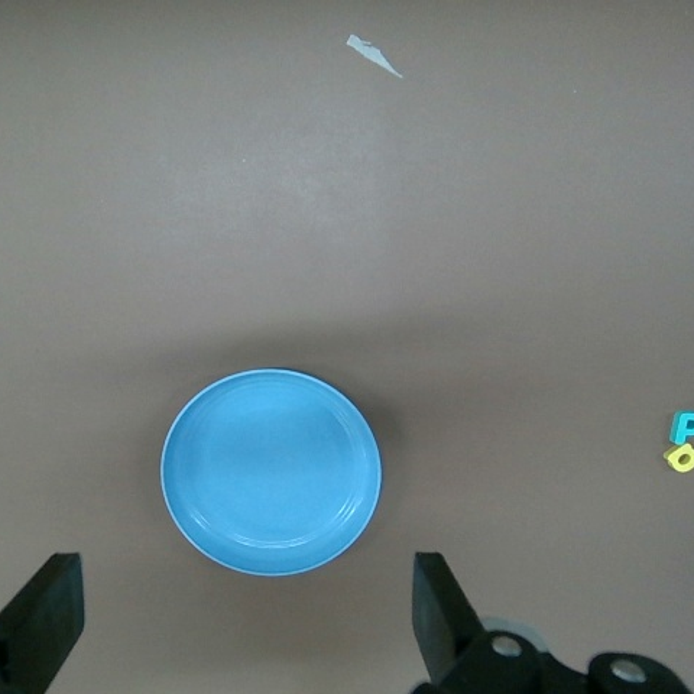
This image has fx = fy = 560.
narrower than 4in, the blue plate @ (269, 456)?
no
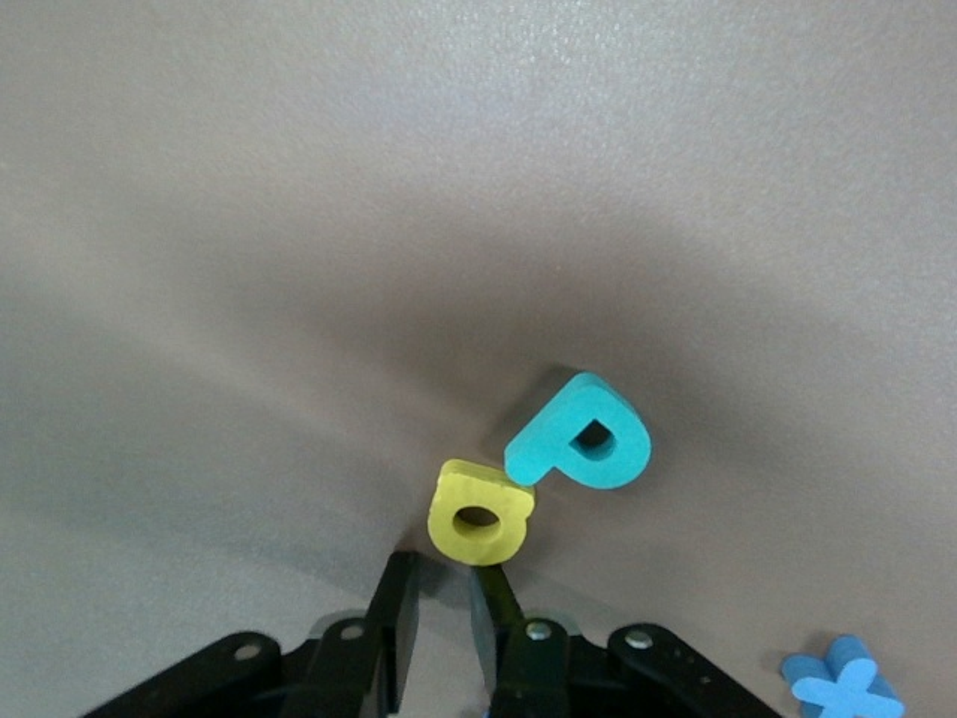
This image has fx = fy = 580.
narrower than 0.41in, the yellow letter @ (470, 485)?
no
